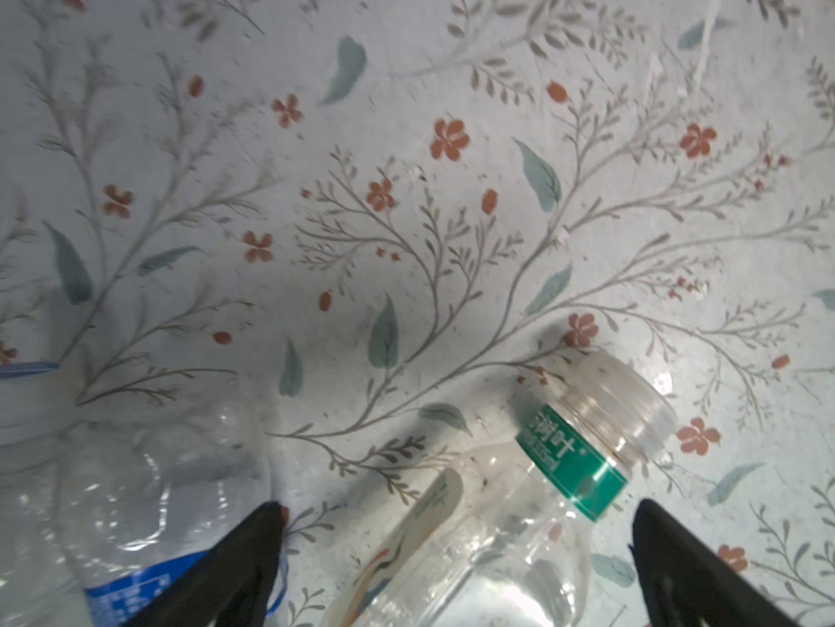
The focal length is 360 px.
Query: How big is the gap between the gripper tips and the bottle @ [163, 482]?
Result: 4.2 inches from the fingertips.
